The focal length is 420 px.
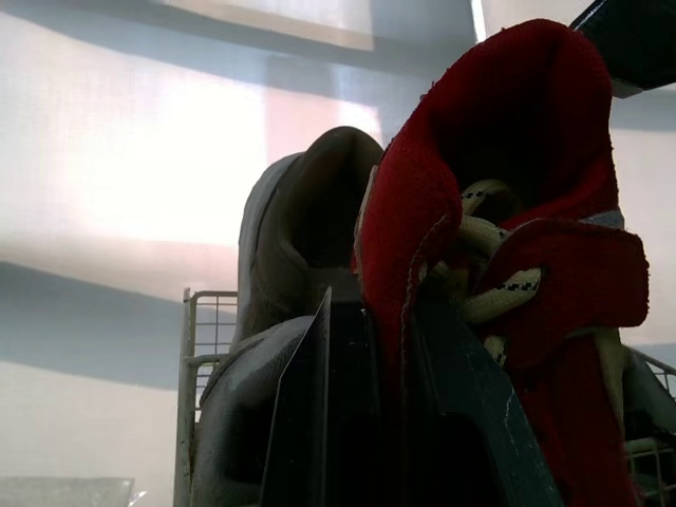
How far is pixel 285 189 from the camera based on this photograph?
168 millimetres

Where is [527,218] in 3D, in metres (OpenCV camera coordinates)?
(0.040, -0.007, 0.088)

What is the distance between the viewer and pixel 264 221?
6.48 inches

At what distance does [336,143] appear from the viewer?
0.17 meters

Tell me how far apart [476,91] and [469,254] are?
0.03 m

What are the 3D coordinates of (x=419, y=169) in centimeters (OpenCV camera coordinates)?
(1.4, -1.5, 7.5)

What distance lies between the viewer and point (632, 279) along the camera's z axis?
0.293 ft

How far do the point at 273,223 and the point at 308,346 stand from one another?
3.93 inches

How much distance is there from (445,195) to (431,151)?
10 millimetres

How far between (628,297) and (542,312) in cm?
2.1

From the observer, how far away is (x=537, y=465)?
5.6 cm

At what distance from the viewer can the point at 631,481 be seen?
88mm

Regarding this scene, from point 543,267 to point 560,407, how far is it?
0.03 metres

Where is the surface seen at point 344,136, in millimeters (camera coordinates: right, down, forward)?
(2, -49, 175)

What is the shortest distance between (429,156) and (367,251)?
0.02 meters

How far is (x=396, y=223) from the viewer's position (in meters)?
0.07

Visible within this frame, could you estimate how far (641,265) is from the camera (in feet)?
0.29

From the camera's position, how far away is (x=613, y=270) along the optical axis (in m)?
0.09
